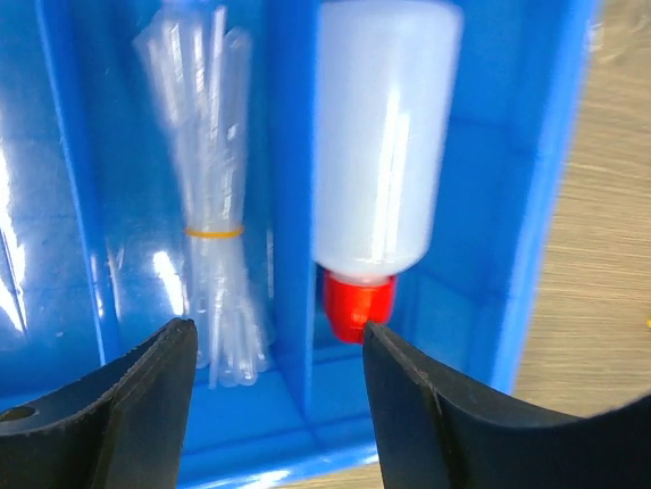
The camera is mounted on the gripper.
**Question:** Sharing only one half of the picture, left or right, which half would mostly leave out the pipettes at pixel (214, 239)?
**Answer:** right

**Question:** To tow the pipettes at pixel (214, 239) over to the bottle at pixel (384, 148), which way should the robot drag it, right or left?
**Answer:** right

